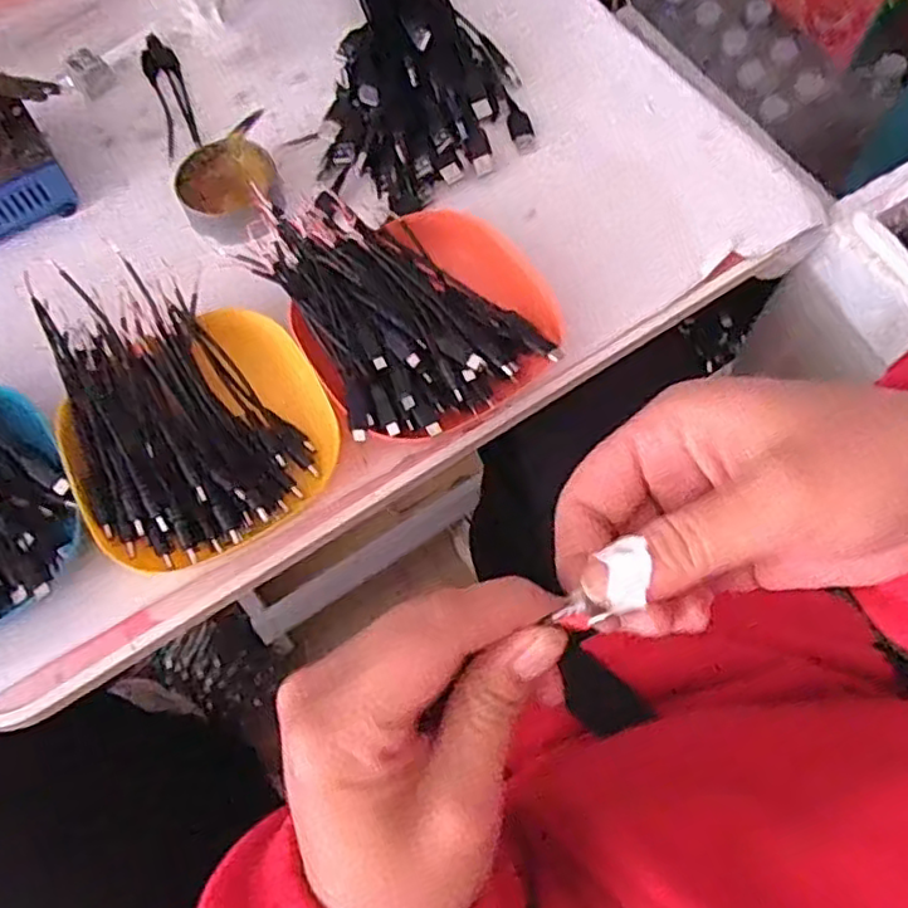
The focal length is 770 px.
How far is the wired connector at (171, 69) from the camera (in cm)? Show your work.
Edge pixels: (150, 33), (172, 159)
Real size ≈ 9.2 cm
Apparent size = √((172 − 150)² + (159 − 33)²) = 128 px
Distance from the camera = focal length × real size / apparent size = 770 × 9.2 / 128 = 55.3 cm
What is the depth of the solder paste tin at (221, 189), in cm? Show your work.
Edge pixels: (210, 143), (259, 235)
Real size ≈ 6.9 cm
Apparent size = √((259 − 210)² + (235 − 143)²) = 104 px
Distance from the camera = focal length × real size / apparent size = 770 × 6.9 / 104 = 51.1 cm
